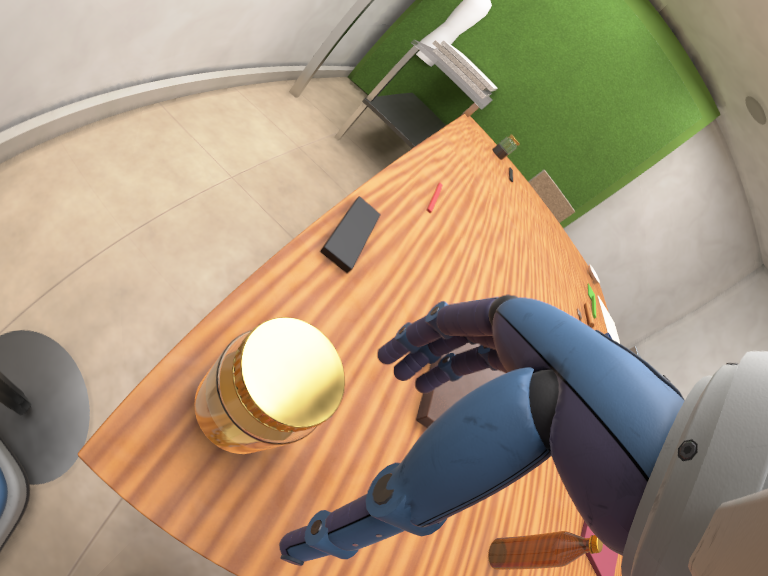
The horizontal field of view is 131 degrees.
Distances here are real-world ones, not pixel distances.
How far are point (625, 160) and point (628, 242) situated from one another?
1.264 metres

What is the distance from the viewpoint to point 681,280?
3.199 meters

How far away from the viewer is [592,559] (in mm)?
485

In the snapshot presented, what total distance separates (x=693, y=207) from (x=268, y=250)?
444.4cm

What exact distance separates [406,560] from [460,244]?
0.635 meters

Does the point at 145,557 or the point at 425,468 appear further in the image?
the point at 145,557

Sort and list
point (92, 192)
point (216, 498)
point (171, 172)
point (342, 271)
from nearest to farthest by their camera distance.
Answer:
point (216, 498), point (342, 271), point (92, 192), point (171, 172)

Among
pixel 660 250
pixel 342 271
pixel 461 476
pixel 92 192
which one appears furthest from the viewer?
pixel 660 250

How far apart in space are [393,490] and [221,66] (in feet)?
7.534

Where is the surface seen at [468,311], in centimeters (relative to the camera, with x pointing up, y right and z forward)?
(-1.1, 3.9, 15.1)

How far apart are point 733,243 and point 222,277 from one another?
5336mm

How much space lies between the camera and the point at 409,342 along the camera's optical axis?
0.204m

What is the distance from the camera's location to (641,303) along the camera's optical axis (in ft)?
11.846

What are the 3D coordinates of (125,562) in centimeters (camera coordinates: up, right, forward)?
(-72.4, -68.1, 47.6)

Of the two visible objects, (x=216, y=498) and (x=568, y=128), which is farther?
(x=568, y=128)

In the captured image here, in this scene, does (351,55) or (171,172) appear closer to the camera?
(171,172)

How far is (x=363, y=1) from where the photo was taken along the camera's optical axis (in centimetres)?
160.8

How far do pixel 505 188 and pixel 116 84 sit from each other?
1915mm

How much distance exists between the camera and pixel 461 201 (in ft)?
2.984

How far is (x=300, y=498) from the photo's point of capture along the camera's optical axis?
0.265 m

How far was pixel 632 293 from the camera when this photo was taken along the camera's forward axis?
11.806 ft

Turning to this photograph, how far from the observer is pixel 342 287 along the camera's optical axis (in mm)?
441

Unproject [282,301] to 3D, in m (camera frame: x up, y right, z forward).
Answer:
(-0.015, -0.115, 0.368)
